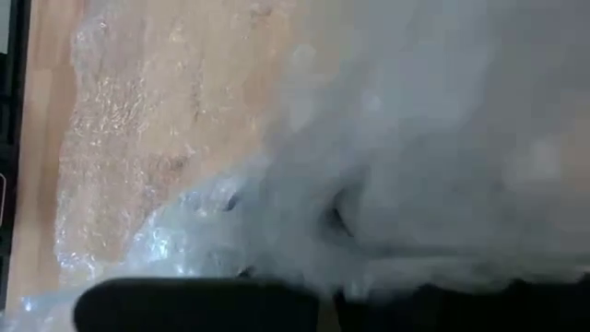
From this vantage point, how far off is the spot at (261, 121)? Depth: 18.8 cm.
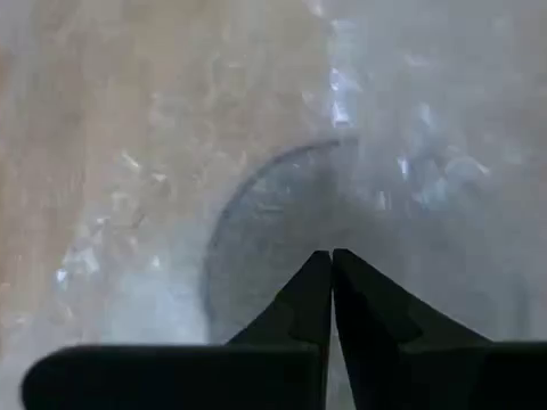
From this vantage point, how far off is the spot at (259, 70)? Depth: 20.9 cm.
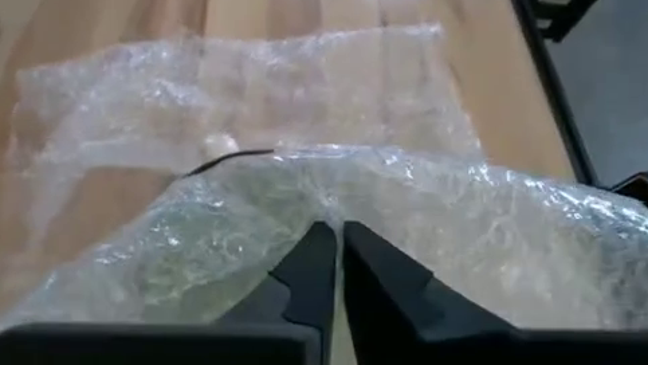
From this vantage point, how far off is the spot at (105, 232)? Depth: 25.5 cm.
